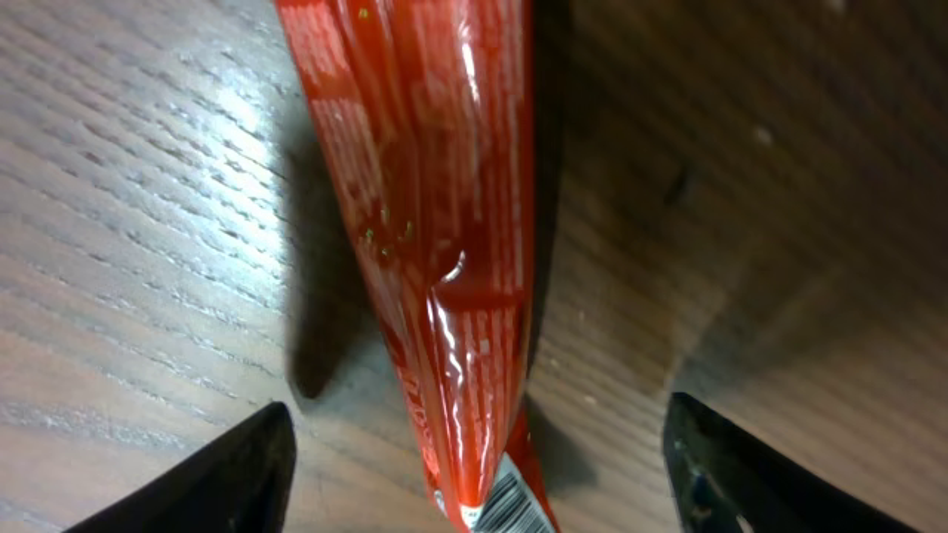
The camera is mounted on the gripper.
<question>If depth is the z coordinate along the optical axis, pointing away from the lens, is the depth of the red-and-white packet near (x=412, y=65) lower than that of the barcode near (x=505, y=511)?
A. no
B. yes</question>
<answer>B. yes</answer>
<question>Relative to the red-and-white packet near (x=412, y=65), does the barcode near (x=505, y=511) belong to the foreground or the background of the shot?
A. the background
B. the foreground</question>
<answer>A. the background</answer>
<question>Sliding a ruler held flat across the picture from its top edge downward, which of the barcode near (x=505, y=511) or the red-and-white packet near (x=412, y=65) does the ruler reach first?
A. the barcode
B. the red-and-white packet</question>
<answer>B. the red-and-white packet</answer>
